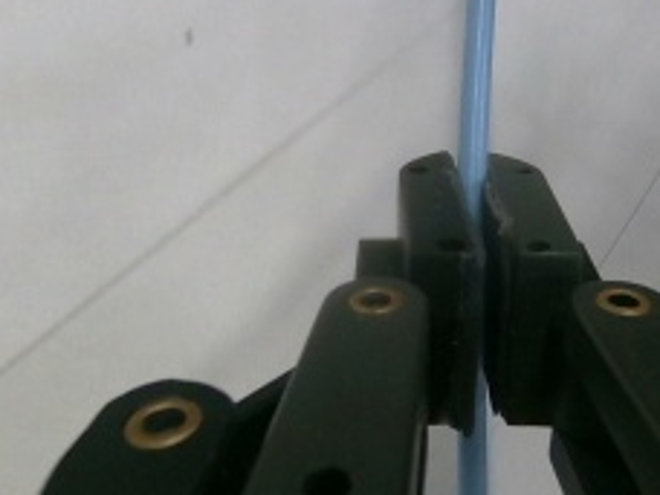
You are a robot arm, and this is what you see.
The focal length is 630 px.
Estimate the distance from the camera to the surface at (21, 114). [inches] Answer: 7 inches
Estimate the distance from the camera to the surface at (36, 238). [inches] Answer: 6 inches
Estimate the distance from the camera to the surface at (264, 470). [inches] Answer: 2 inches
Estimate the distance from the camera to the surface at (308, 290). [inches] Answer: 6 inches
